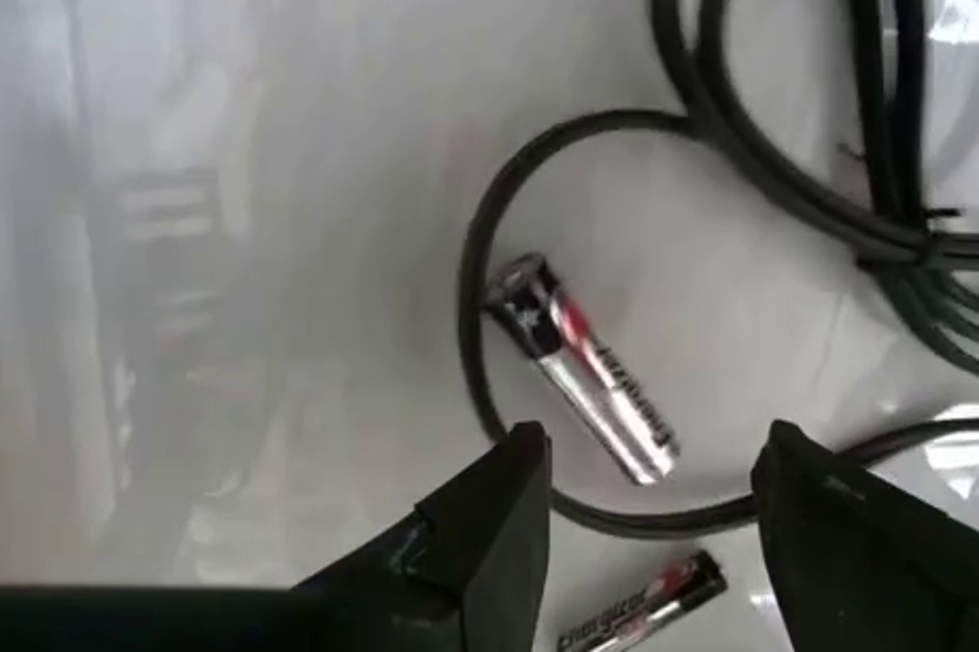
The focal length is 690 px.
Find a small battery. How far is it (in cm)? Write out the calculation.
Location: (529, 304)
Endpoints: (560, 389), (611, 351)
Size in the image = sqrt((611 - 560)**2 + (389 - 351)**2) = 64 px
True size ~ 1.2 cm
Distance from the camera = focal length * true size / size in the image = 690 * 1.2 / 64 = 12.9 cm
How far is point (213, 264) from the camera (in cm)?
11.1
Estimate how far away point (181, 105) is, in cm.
10.1
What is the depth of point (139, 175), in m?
0.103
